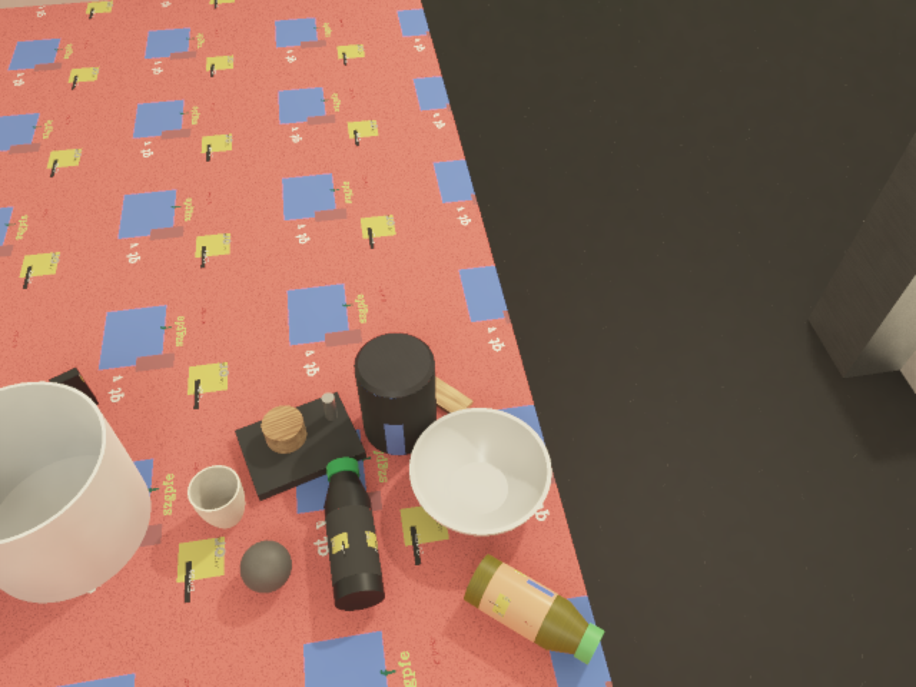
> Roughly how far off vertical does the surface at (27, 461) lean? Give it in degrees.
about 2 degrees
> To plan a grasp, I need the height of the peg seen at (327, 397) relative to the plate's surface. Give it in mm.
about 33 mm
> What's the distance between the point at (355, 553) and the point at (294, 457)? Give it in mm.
about 135 mm
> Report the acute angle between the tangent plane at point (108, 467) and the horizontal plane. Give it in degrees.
about 89 degrees
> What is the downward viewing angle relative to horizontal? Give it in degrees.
about 52 degrees
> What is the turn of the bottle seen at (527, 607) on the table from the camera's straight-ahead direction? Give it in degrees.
about 59 degrees
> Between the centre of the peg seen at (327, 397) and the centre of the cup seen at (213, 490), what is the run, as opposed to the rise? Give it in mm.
about 135 mm
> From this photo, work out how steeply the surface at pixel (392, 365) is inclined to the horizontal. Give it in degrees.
about 0 degrees
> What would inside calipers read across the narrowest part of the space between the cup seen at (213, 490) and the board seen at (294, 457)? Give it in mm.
about 12 mm
